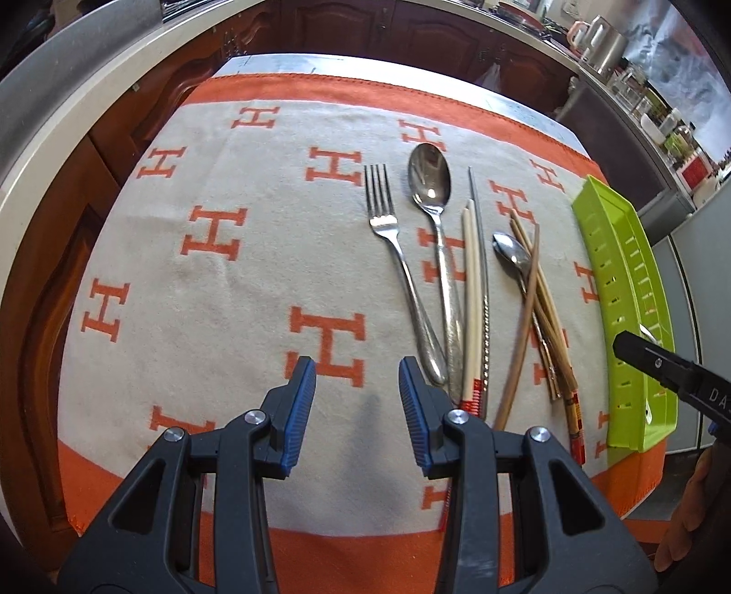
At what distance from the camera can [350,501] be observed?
12.6 centimetres

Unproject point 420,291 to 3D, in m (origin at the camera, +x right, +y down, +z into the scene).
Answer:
(0.042, 0.003, 0.185)

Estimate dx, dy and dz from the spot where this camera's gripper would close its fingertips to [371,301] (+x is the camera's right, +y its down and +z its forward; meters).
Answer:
(0.009, -0.026, 0.047)

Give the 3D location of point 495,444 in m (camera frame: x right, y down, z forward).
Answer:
(0.042, 0.048, 0.068)

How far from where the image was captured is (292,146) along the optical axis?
22.4 centimetres

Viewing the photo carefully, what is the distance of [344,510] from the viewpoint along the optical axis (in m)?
0.12

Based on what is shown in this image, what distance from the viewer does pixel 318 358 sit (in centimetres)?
15.9

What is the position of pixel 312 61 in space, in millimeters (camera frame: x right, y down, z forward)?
(-69, -339, 318)

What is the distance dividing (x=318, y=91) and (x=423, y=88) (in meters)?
0.15

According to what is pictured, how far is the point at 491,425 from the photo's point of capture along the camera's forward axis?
0.501ft

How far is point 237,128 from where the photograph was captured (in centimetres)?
22.8

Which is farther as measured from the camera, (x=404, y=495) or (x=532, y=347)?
(x=532, y=347)

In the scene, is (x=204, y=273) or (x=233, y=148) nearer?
(x=204, y=273)

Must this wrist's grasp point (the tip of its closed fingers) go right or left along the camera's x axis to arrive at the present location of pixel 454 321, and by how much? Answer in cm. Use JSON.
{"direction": "right", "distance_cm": 6.4}

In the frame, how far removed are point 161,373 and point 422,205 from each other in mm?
221

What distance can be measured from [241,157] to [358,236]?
0.13 meters

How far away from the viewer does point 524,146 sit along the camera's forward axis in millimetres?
290

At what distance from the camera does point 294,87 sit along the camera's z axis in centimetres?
27.0

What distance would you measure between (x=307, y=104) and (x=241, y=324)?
0.789 feet

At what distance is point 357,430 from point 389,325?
0.219 ft

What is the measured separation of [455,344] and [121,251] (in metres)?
0.26

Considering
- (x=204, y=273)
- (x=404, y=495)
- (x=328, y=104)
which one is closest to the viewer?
(x=404, y=495)

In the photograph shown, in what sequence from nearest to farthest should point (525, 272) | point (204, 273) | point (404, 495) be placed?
point (404, 495) < point (204, 273) < point (525, 272)

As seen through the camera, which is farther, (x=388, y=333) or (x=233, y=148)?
(x=233, y=148)

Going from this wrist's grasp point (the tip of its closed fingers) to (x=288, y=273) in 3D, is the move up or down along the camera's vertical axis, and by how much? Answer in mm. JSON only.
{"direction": "up", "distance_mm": 43}

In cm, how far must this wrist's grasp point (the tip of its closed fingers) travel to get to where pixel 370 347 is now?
3.6

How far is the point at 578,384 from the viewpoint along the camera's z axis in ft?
0.56
